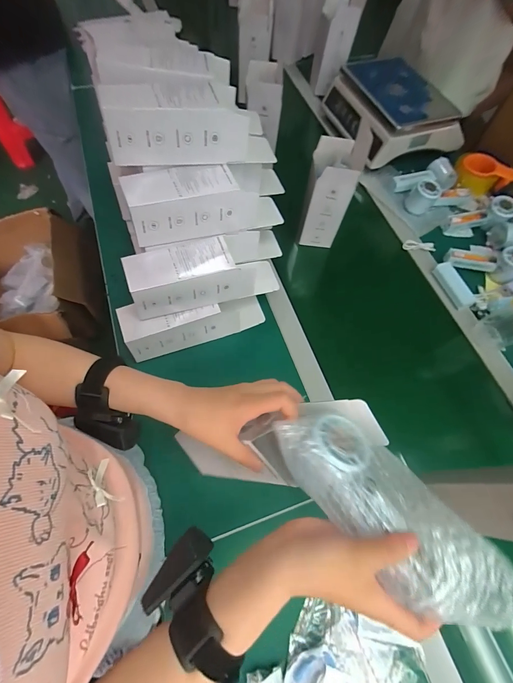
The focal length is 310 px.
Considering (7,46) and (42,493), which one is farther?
(7,46)

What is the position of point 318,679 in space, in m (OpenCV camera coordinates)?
(0.075, 0.407, 0.371)

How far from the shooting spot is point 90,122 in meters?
0.916

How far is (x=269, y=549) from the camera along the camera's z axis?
0.249 metres

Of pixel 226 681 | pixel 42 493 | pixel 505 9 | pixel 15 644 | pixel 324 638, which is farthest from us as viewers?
pixel 505 9

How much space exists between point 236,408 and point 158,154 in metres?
0.384

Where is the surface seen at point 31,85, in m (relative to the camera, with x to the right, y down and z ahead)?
(-0.653, -0.743, 0.895)

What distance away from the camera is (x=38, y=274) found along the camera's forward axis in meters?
1.288

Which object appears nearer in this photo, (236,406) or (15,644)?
(15,644)

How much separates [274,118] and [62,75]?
668 mm

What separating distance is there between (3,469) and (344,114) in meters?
1.049

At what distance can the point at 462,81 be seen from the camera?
869mm

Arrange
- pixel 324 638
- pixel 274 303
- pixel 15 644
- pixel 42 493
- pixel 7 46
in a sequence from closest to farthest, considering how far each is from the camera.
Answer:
pixel 15 644 < pixel 42 493 < pixel 324 638 < pixel 274 303 < pixel 7 46

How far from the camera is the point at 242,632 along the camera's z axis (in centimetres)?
23.3

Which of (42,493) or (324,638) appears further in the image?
(324,638)

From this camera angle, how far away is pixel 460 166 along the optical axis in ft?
2.608

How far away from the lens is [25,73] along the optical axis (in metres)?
0.886

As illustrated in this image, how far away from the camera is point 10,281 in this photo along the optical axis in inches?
51.63

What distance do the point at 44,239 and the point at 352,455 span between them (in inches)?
58.85

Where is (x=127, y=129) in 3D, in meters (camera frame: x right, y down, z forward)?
(-0.169, -0.278, 0.404)

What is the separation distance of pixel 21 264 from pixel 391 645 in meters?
1.643

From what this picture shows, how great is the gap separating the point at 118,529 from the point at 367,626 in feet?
1.171

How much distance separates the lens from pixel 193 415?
0.987 ft
